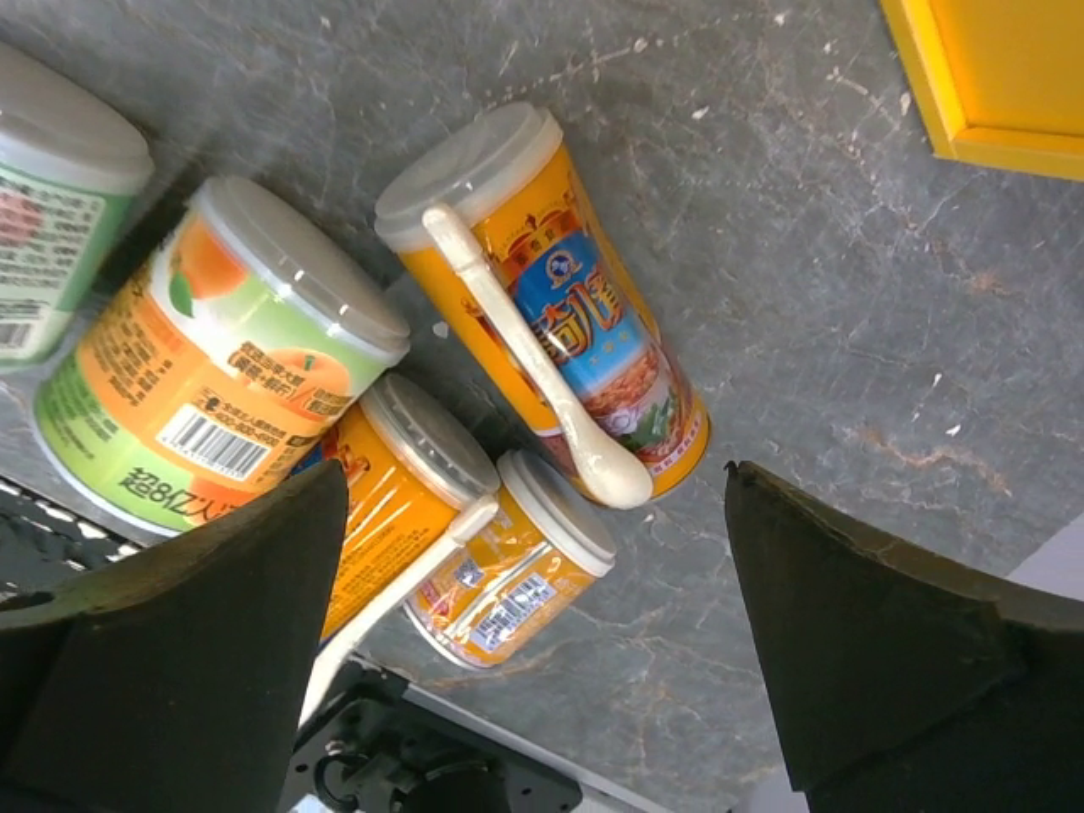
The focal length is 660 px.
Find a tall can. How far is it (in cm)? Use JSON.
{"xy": [505, 176], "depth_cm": 18.4}
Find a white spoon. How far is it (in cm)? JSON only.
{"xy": [619, 481], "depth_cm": 24.0}
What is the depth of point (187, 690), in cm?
8.3
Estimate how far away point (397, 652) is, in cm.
33.9
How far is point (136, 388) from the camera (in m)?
0.175
